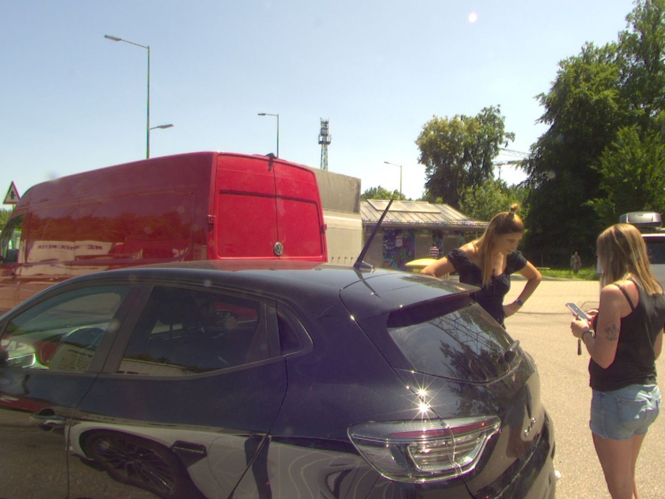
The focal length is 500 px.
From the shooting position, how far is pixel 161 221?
541cm

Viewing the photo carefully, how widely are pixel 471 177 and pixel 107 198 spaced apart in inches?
2365

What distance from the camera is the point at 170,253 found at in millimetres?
5265

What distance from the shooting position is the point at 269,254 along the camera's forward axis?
5454 mm

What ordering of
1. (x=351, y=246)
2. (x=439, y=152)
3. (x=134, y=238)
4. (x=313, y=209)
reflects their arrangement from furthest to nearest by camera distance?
(x=439, y=152) → (x=351, y=246) → (x=313, y=209) → (x=134, y=238)

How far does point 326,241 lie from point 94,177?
119 inches

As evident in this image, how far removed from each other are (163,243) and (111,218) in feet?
3.79

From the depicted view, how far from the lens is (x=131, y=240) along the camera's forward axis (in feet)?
18.9

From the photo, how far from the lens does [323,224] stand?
20.5 ft

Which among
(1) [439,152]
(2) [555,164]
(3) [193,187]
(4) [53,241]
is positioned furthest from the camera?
(1) [439,152]

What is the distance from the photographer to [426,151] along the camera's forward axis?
63438 mm

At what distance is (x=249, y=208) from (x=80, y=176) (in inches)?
114

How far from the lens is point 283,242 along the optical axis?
5.62 metres

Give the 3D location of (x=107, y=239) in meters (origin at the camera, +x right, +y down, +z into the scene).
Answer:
(-2.62, -0.11, 6.06)

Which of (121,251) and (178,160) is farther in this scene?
(121,251)

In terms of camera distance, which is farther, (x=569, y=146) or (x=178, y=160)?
(x=569, y=146)

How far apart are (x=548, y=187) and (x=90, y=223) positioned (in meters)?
50.4

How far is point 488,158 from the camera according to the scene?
65713 mm

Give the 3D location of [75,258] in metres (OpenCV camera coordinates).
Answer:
(-3.23, 0.11, 6.55)

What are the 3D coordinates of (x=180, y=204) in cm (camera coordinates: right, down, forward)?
(-155, -44, 525)

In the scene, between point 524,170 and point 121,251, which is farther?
point 524,170

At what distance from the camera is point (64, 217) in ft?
22.4

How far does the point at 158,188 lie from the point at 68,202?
2.05m
